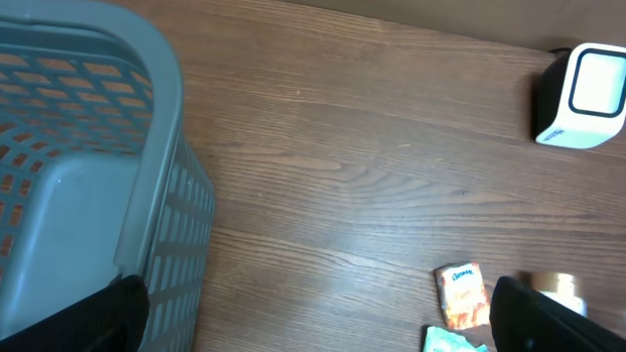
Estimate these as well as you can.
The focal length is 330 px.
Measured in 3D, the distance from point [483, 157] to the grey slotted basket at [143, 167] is 460 mm.
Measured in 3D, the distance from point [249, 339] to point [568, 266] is 443 mm.
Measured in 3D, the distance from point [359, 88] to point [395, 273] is 278 mm.
